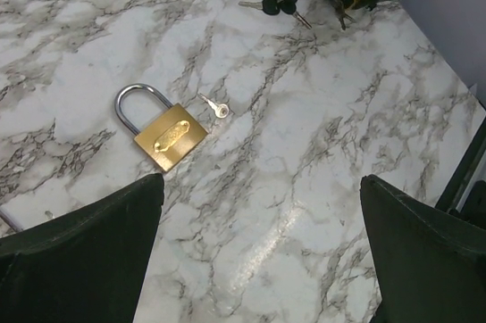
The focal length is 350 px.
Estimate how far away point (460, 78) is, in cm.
71.3
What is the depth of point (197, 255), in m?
0.374
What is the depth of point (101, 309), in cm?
9.8
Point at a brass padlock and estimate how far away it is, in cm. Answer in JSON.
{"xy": [169, 136], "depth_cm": 38.1}
